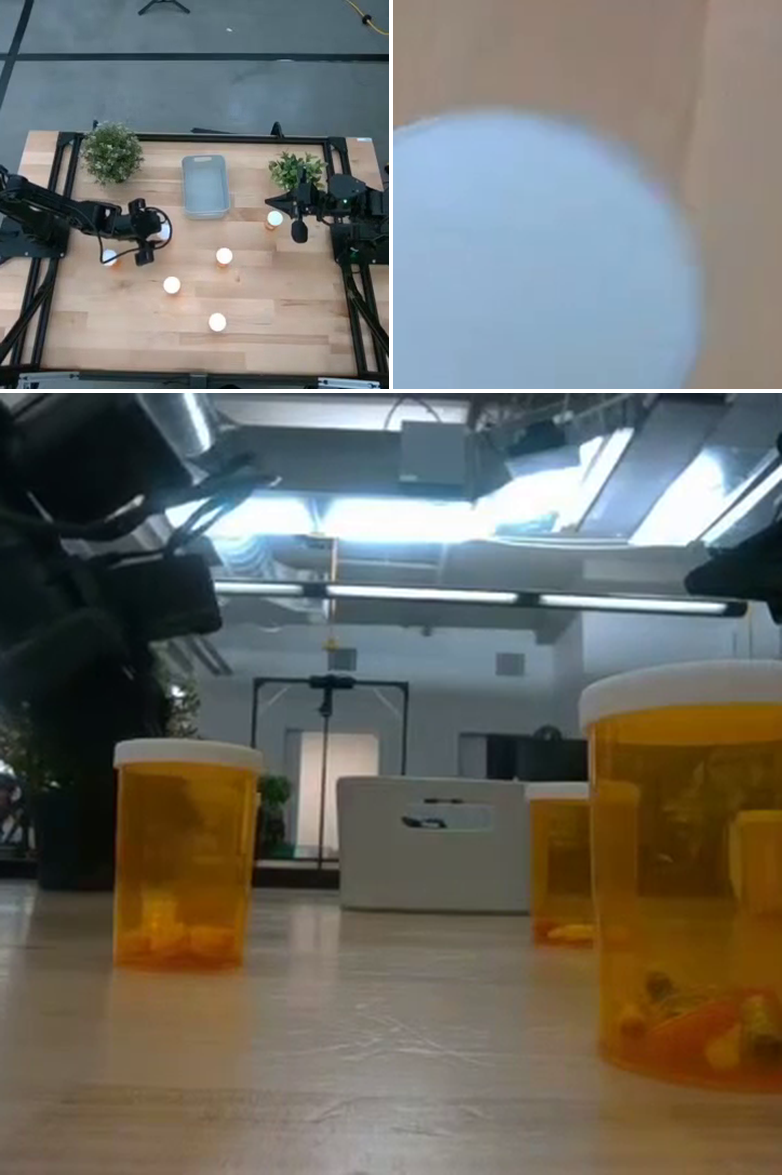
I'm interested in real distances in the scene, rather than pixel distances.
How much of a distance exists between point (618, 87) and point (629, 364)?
3.68 inches

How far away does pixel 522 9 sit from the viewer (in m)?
0.18

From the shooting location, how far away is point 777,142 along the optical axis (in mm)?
181

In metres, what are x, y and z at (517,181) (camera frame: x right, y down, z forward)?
(-0.008, -0.001, 0.100)

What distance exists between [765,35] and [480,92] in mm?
59

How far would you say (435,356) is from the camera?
92 millimetres

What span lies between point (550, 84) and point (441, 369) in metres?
0.10

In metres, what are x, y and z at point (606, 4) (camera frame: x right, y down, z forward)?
(0.002, -0.039, 0.188)

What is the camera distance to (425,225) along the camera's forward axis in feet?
0.32

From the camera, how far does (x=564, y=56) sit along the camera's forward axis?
18.1 cm

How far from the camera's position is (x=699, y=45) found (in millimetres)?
187

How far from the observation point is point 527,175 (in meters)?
0.10

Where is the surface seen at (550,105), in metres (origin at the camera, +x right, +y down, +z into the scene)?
(-0.008, -0.018, 0.176)

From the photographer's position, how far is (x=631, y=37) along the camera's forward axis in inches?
7.30

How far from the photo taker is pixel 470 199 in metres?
0.10
